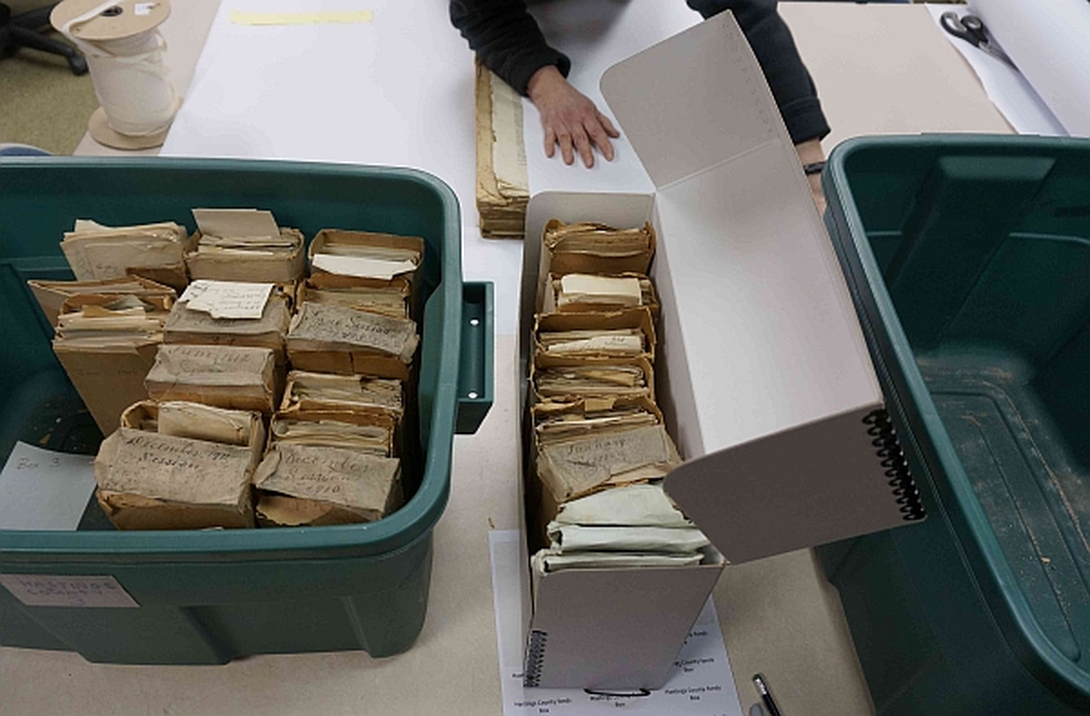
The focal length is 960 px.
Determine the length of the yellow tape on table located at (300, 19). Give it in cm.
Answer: 17.5
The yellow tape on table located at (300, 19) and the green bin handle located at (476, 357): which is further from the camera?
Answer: yellow tape on table
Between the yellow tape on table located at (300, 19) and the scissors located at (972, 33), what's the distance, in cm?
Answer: 85.1
